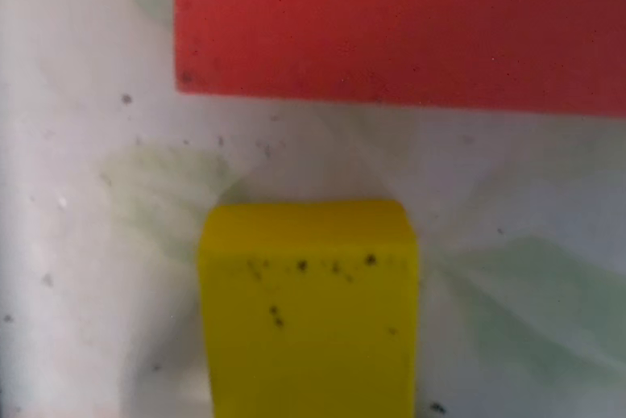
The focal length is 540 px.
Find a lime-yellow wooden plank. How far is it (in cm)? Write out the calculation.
Pixel: (308, 274)
Endpoints: (214, 407), (412, 407)
Size in pixels = 412 - 214 = 198 px
Real size ~ 2.8 cm
Depth = focal length * real size / size in pixels = 540 * 2.8 / 198 = 7.6 cm
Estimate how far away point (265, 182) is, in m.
0.08
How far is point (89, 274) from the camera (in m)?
0.09
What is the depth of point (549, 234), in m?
0.08
